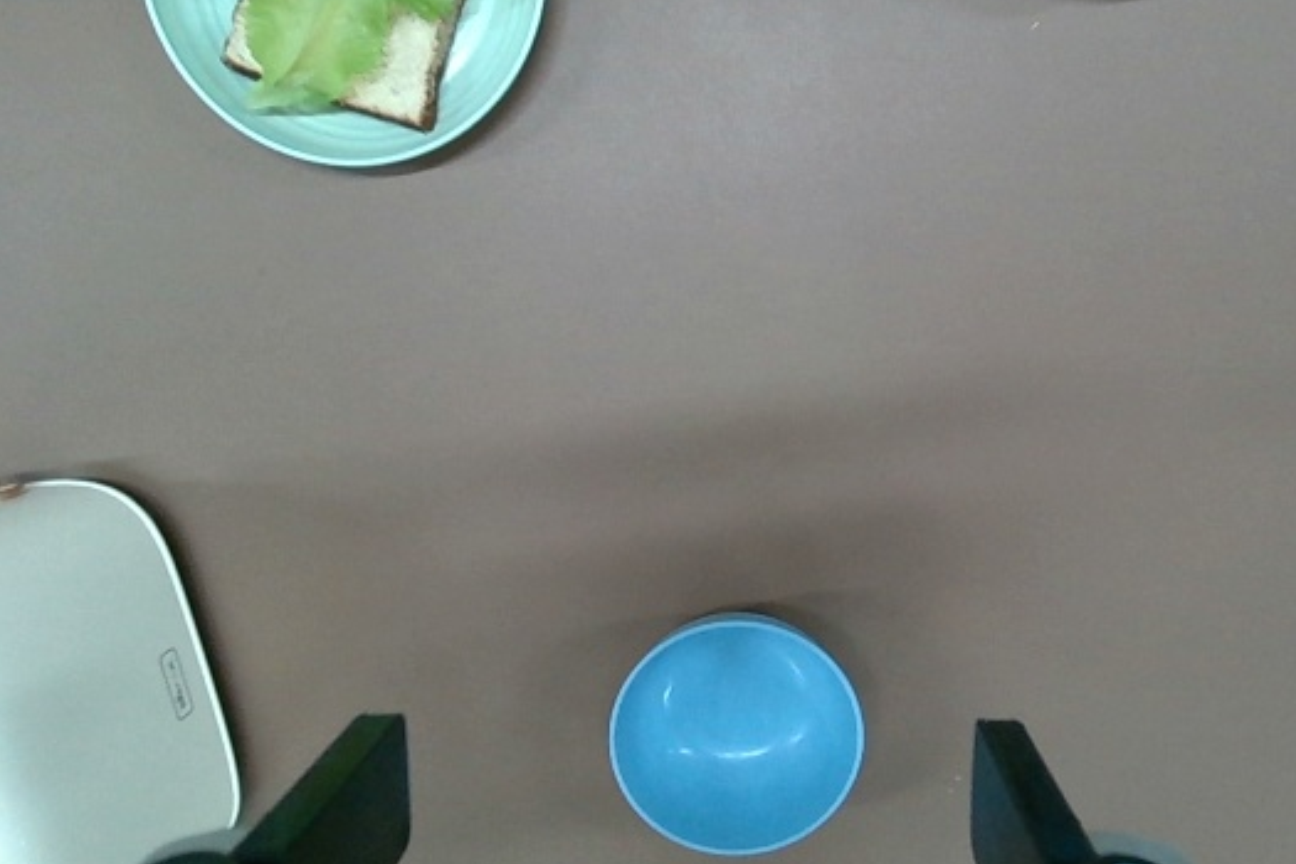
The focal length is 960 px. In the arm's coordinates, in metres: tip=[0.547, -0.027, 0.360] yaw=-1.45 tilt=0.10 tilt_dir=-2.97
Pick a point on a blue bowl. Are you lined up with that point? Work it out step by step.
Blue bowl: at (734, 724)
Spot straight below the gripper: (733, 371)
Error right in the image ≈ -0.004 m
Error up in the image ≈ -0.202 m
Image right, in the arm's axes = (cos(yaw), sin(yaw)) = (cos(-1.45), sin(-1.45)) = (0.121, -0.993)
Image up, in the arm's axes = (-sin(yaw), cos(yaw)) = (0.993, 0.121)
Move = error right * image right + error up * image up = -0.004 * (0.121, -0.993) + (-0.202) * (0.993, 0.121) = (-0.201, -0.020) m
New position = tip + move = (0.547, -0.027) + (-0.201, -0.020) = (0.346, -0.047) m
Length of the move = sqrt((-0.201)^2 + (-0.020)^2) = 0.202 m
Lined up (within 0.02 m)? 0.202 >= 0.02, so no
